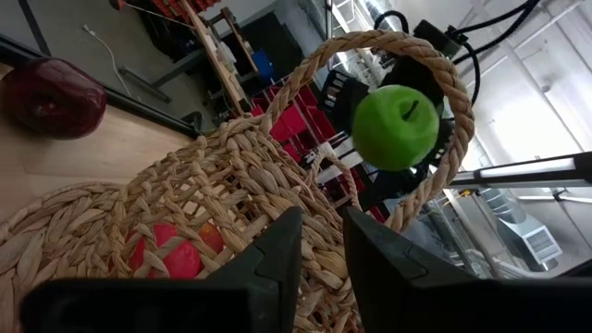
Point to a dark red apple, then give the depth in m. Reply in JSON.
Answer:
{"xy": [51, 85], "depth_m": 0.273}

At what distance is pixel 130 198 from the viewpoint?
216mm

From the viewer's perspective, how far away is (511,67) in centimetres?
226.9

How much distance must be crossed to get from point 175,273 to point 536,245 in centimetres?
292.8

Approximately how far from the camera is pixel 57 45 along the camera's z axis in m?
1.760

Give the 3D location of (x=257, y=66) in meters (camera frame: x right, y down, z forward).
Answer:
(-0.527, -1.335, 3.864)

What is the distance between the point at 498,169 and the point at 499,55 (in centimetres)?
105.5

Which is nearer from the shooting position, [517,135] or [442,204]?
[517,135]

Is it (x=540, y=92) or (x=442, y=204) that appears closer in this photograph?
(x=540, y=92)

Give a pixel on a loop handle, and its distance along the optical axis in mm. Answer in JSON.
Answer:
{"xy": [457, 99], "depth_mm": 170}

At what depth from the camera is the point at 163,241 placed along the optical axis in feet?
0.577

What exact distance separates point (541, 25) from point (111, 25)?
10.823 feet

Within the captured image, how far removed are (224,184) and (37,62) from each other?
240 millimetres

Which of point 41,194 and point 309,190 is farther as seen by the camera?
point 41,194

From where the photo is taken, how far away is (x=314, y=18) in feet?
14.487

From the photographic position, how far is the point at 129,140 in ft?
1.574

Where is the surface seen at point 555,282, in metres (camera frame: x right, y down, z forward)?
(0.032, 0.014, 0.036)

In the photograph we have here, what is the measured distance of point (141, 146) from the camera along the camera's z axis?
503mm

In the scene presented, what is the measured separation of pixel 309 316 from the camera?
155 mm
